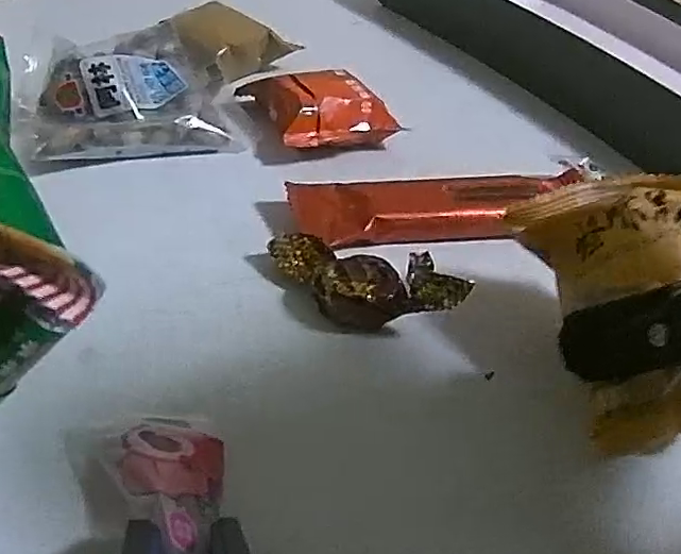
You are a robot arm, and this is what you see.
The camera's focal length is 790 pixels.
(1) Depth reading at the slim pink packet at pixel (164, 462)?
[A] 50.2 centimetres
[B] 28.5 centimetres
[C] 16.1 centimetres
[D] 88.7 centimetres
Solution: C
(2) Next, the distance between the point at (217, 452) and the slim pink packet at pixel (164, 462).
Solution: 1.5 centimetres.
(3) Calculate the distance from the point at (405, 93) to the point at (159, 288).
[A] 10.6 centimetres
[B] 5.7 centimetres
[C] 19.7 centimetres
Solution: C
(4) How far back from the point at (47, 405) is the point at (220, 88) along the optical axis?
[A] 6.8 centimetres
[B] 10.3 centimetres
[C] 15.6 centimetres
Solution: C
(5) Who's farther from the camera here, the point at (217, 452) or the point at (45, 298)?
[A] the point at (217, 452)
[B] the point at (45, 298)
Solution: A
(6) Between the point at (405, 93) and the point at (159, 288), which is further from where the shot was taken?
[A] the point at (405, 93)
[B] the point at (159, 288)
Solution: A
(7) What's the length of the vector from the point at (47, 405) to the point at (220, 88)?
[A] 34.3 centimetres
[B] 19.9 centimetres
Solution: B
(8) So how far away from us is the point at (569, 354) in this picture?
[A] 21.5 centimetres
[B] 41.0 centimetres
[C] 11.3 centimetres
Solution: A
